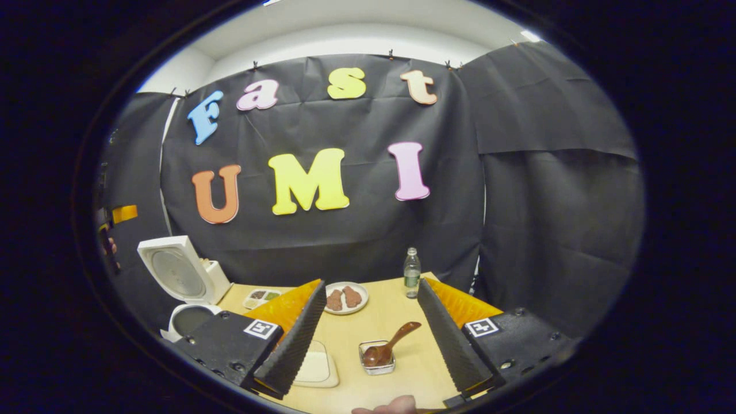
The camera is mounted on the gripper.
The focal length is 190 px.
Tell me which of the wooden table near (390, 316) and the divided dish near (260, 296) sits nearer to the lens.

The wooden table

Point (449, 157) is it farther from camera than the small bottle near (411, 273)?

Yep

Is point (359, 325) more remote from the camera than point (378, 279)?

Nope

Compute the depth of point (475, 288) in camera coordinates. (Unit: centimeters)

Around 98 cm

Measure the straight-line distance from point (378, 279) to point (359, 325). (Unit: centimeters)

Around 40 cm

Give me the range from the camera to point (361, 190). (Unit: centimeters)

Around 82 cm

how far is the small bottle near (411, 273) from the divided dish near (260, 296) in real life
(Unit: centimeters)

Around 63 cm

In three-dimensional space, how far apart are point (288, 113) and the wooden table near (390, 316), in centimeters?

Around 106 cm

